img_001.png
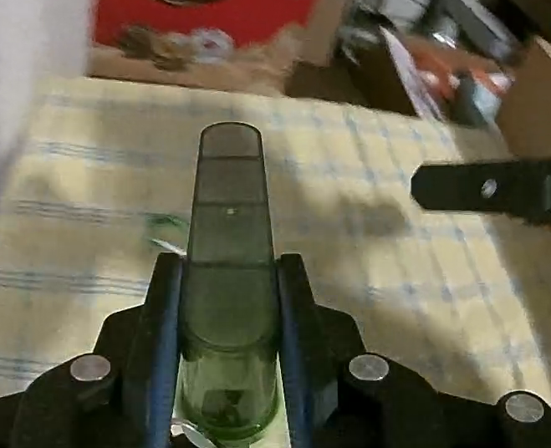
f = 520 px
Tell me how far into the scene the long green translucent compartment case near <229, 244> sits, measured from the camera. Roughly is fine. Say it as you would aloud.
thirteen centimetres

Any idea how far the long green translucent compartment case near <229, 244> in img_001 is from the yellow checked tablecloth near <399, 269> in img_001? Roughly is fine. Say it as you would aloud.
nineteen centimetres

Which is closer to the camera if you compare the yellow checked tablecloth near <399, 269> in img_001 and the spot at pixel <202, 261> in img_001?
the spot at pixel <202, 261> in img_001

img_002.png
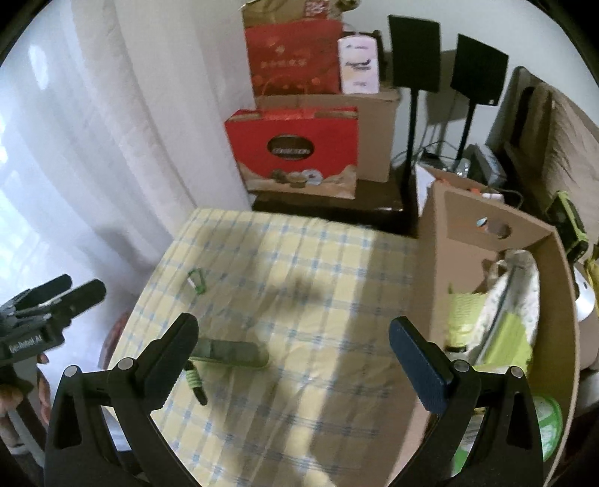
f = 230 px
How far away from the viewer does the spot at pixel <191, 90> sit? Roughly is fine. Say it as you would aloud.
thirty-one centimetres

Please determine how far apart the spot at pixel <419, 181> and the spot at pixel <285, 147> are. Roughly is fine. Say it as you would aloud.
thirty-six centimetres

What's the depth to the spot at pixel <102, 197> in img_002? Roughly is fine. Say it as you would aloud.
twenty-nine centimetres

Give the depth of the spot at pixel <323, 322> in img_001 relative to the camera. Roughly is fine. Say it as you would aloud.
ten centimetres

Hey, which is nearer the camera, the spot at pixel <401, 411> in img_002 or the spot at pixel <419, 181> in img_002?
the spot at pixel <401, 411> in img_002

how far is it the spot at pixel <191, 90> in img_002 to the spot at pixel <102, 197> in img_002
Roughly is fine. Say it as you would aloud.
twenty-four centimetres

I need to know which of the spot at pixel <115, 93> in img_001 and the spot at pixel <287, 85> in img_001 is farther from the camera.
the spot at pixel <287, 85> in img_001

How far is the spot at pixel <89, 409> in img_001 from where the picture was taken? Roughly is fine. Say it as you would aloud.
seven centimetres

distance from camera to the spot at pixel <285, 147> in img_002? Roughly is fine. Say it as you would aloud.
fifty-two centimetres

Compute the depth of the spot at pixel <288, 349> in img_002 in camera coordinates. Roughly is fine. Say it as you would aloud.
twenty-four centimetres

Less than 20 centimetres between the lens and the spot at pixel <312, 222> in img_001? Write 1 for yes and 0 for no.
0

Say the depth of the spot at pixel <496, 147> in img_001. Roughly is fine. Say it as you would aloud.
forty-two centimetres

